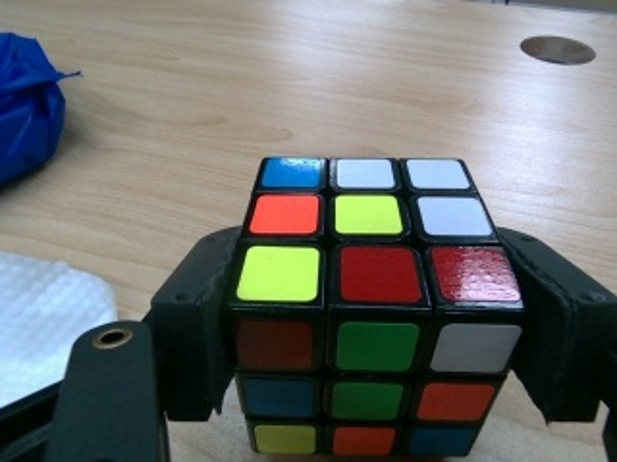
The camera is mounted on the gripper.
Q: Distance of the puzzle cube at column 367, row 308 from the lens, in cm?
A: 6.8cm
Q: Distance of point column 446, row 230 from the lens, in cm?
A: 8.2cm
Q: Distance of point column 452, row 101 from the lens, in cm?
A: 24.0cm
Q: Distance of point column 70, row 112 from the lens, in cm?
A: 25.1cm
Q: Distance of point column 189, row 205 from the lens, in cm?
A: 18.8cm
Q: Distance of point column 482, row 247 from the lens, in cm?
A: 7.8cm
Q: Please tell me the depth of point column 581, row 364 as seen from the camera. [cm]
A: 6.5cm
